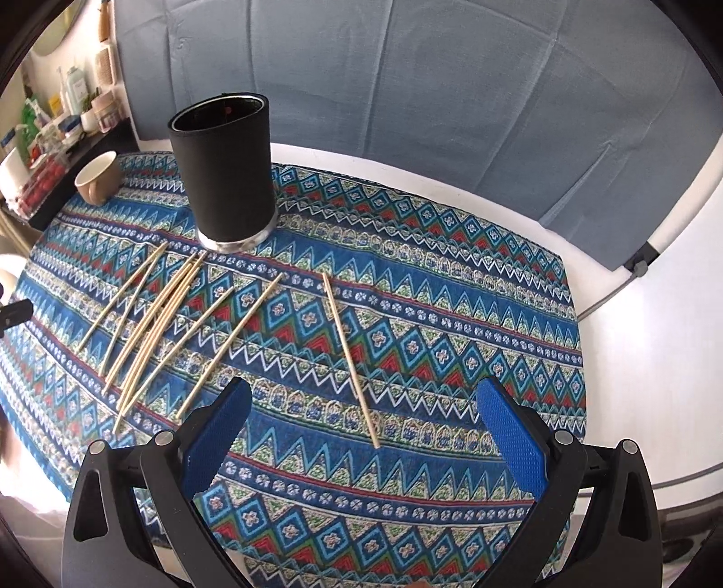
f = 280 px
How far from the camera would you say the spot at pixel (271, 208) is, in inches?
12.4 inches
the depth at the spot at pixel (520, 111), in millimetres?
272 millimetres
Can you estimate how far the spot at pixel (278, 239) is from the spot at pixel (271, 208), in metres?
0.039 metres
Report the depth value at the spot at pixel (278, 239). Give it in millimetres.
323 millimetres
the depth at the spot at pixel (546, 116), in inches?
10.2 inches
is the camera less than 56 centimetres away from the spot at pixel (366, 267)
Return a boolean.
True
